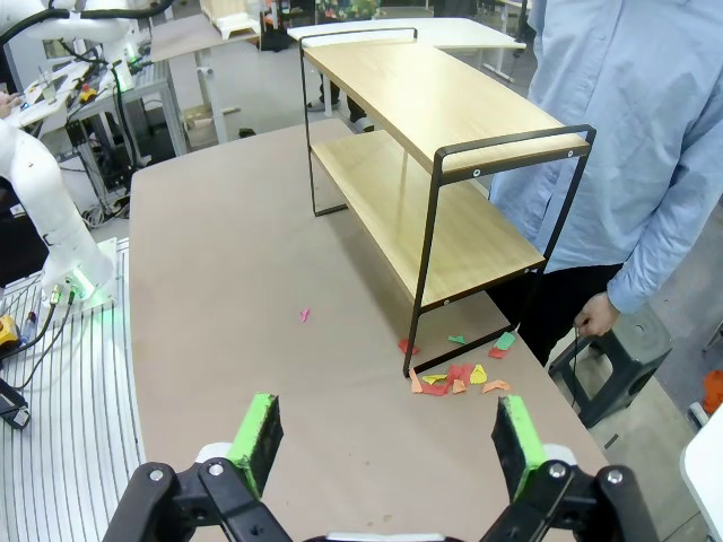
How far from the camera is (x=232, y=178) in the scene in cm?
97.0

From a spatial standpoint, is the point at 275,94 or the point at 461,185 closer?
the point at 461,185

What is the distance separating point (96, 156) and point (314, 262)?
95.12 inches

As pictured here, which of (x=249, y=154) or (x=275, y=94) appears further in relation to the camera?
(x=275, y=94)

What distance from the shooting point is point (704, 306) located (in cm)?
148.2

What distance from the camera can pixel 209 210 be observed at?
2.941 ft

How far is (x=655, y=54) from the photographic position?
1.154ft

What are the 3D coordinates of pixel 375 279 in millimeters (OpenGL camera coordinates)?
(42, 5, -687)

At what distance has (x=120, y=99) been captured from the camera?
5.444 feet

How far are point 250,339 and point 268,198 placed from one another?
1.225 ft

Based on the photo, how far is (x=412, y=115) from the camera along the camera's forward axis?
39.1 cm

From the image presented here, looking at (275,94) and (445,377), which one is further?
(275,94)

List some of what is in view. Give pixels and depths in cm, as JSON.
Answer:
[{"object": "table", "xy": [214, 294], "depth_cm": 72.1}, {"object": "shelf", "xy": [427, 157], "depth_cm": 33.9}]

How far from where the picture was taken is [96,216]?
2.367 metres

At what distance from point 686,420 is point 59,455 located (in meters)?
1.968

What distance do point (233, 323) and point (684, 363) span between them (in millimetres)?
1775

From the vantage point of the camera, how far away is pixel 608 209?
523 mm

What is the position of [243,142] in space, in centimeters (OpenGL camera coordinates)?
(-30.1, 39.3, -109.0)
